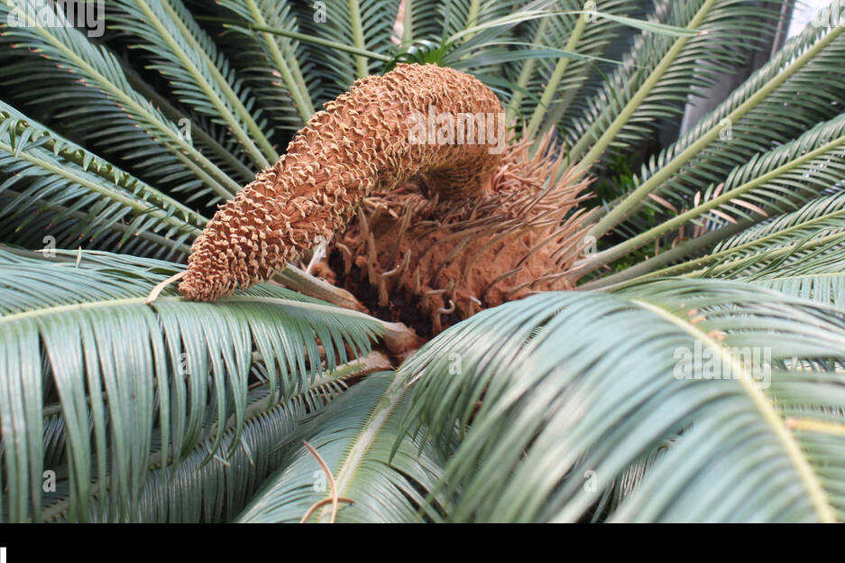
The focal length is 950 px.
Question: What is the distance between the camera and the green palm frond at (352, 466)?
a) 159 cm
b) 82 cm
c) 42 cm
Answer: b) 82 cm

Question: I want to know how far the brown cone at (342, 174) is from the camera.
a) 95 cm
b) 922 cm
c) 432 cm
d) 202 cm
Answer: a) 95 cm

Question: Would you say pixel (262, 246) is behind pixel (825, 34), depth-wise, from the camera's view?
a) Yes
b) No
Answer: b) No

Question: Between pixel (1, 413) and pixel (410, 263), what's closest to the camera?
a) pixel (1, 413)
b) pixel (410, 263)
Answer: a) pixel (1, 413)

